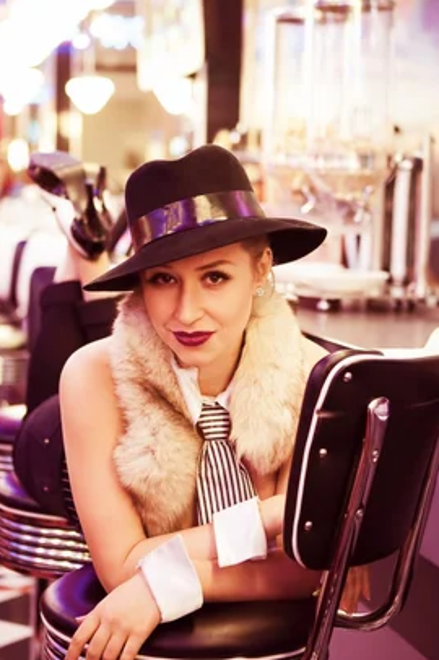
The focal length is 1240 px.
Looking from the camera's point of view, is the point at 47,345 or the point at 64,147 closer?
the point at 47,345

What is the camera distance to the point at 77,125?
14749 mm

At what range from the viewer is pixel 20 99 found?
10922 mm

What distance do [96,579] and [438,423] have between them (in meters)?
0.62

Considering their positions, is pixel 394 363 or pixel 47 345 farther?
pixel 47 345

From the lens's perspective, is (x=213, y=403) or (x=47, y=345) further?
(x=47, y=345)

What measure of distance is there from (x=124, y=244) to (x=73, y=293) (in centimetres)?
331

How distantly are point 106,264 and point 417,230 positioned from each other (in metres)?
1.00

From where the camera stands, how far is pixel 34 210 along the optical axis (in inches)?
346

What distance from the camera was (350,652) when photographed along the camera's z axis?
2966 mm

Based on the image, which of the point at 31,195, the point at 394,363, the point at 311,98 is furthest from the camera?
the point at 31,195

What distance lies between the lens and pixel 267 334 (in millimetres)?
1963

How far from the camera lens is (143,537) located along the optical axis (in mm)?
1860

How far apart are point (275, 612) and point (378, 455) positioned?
0.34m

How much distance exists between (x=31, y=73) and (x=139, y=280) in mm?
8591

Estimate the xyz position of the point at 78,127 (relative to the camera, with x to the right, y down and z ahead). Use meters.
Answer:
(-1.70, -2.45, 14.99)

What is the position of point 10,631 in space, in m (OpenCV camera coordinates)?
(-0.71, 1.03, 4.27)

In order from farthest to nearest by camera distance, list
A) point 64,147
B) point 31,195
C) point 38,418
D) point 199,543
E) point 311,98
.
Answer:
1. point 64,147
2. point 31,195
3. point 311,98
4. point 38,418
5. point 199,543

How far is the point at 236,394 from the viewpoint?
6.31 ft

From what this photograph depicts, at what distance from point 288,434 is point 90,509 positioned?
321 mm

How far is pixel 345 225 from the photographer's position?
333 centimetres

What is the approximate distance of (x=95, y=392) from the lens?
1911 mm

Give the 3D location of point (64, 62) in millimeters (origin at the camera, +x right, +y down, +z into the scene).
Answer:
(-1908, -3286, 15175)
